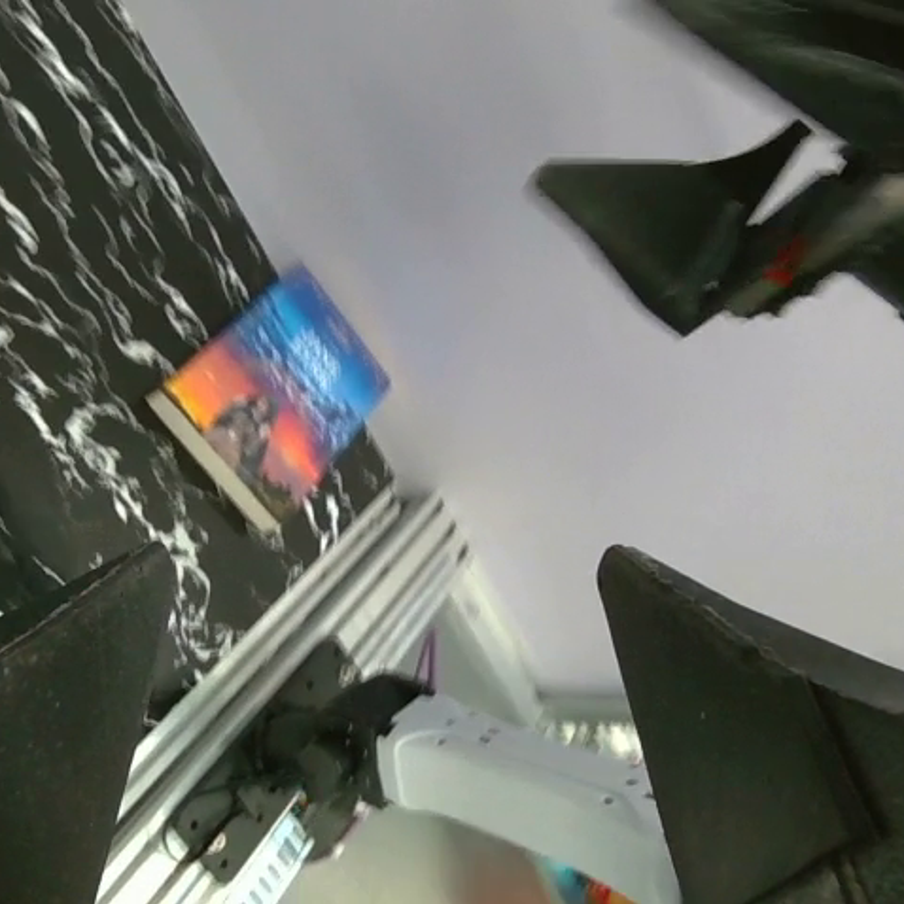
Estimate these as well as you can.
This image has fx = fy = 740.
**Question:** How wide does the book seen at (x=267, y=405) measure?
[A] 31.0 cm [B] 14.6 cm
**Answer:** B

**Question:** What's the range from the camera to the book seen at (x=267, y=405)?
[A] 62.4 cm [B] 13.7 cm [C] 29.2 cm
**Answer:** A

